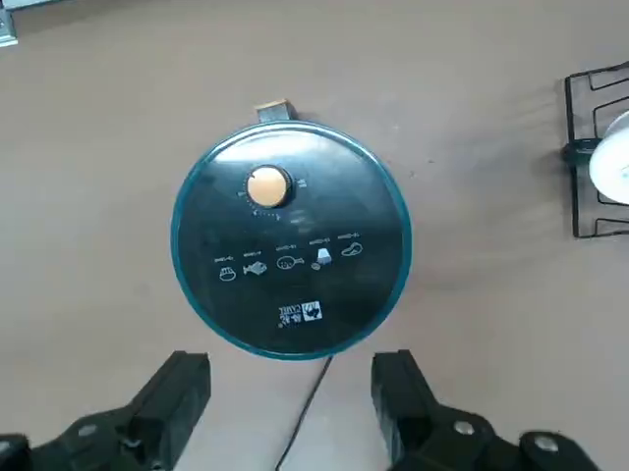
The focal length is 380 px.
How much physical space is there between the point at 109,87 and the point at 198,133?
0.157 m

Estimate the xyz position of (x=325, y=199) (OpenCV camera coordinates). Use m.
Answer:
(0.007, -0.033, 0.316)

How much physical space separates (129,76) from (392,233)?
1.648 ft

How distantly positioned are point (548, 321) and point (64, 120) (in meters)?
0.817

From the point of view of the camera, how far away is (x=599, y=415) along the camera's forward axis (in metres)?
0.587

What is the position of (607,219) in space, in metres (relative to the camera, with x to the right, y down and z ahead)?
(0.413, -0.029, 0.536)

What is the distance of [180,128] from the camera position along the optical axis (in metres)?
0.582

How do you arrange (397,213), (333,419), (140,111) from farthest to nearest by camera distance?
(333,419), (140,111), (397,213)

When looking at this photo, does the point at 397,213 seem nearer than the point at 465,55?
Yes

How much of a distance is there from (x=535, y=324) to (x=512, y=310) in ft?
0.134

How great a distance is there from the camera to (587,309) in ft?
1.848

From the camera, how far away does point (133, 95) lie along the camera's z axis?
58.2 cm

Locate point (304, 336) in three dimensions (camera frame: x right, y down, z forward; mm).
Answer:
(-12, 85, 336)

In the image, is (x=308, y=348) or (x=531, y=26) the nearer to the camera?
(x=308, y=348)

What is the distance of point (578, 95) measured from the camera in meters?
0.515

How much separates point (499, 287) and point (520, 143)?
0.213 metres

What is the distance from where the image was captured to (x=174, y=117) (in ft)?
1.905

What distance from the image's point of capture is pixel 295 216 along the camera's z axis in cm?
32.0

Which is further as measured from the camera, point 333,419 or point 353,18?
point 333,419

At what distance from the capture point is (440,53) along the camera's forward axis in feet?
1.737

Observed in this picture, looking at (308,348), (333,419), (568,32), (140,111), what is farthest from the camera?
(333,419)

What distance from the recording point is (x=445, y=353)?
597 mm

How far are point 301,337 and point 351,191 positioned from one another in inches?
5.31
